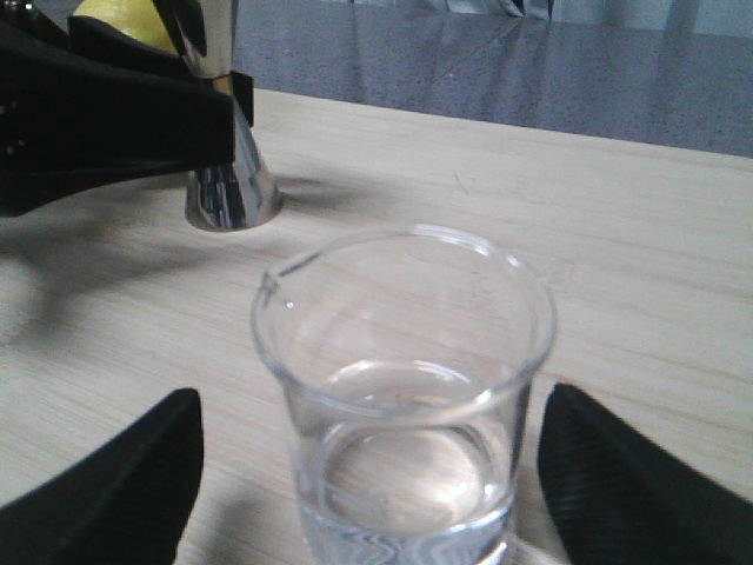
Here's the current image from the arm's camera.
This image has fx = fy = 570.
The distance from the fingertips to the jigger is 13.8 cm.
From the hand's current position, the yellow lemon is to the left.
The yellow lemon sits 30.2 cm from the camera.
